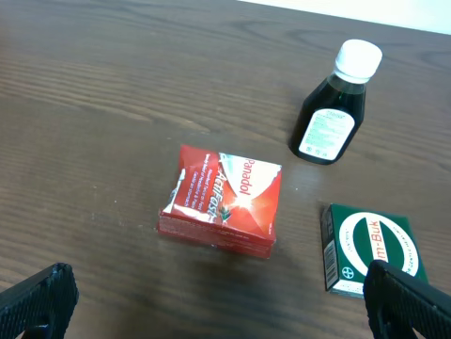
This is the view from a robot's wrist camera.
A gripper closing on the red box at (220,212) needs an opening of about 75 millimeters.
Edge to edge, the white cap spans 29 millimeters.
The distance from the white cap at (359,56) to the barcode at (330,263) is 154 millimeters.
